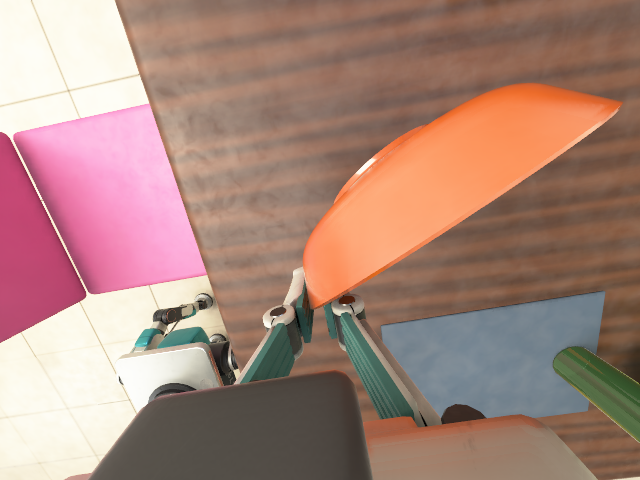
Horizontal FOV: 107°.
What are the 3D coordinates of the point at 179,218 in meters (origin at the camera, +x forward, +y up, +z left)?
(0.684, 0.063, 0.410)

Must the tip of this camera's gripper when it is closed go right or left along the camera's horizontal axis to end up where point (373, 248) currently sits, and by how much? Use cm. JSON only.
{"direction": "right", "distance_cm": 2.1}

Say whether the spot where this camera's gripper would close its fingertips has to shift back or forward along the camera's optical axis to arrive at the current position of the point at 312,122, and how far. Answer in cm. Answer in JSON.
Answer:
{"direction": "forward", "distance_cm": 18.0}

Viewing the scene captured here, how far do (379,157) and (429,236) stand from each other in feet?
0.232

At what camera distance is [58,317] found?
132.6cm

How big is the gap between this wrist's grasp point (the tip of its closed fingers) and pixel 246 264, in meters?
0.273

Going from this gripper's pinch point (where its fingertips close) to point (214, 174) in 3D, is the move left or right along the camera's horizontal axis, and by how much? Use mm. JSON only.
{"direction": "left", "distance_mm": 165}

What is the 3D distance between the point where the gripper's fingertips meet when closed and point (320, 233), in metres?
0.068

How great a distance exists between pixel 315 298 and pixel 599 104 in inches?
5.10

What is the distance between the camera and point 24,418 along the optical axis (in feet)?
5.013

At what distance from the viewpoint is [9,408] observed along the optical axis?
4.941 ft

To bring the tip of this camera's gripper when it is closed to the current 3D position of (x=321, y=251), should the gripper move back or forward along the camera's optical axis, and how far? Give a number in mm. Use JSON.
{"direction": "back", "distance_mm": 58}

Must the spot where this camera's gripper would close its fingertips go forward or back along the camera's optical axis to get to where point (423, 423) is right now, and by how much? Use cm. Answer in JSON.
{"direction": "back", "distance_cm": 10.4}

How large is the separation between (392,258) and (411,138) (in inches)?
2.00

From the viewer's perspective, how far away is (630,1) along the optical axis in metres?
0.309

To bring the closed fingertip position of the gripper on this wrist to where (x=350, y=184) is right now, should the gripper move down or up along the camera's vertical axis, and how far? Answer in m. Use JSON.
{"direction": "up", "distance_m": 0.068}

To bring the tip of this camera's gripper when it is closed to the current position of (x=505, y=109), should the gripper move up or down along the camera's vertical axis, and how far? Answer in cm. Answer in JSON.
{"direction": "up", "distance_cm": 8.1}

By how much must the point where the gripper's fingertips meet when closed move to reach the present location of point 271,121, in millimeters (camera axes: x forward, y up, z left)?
(180, 212, 71)

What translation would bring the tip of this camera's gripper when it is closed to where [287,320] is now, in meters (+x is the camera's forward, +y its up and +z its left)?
(-0.052, -0.005, 0.015)

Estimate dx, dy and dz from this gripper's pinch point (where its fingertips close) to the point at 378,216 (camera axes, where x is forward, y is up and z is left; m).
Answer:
(-0.082, 0.044, -0.023)
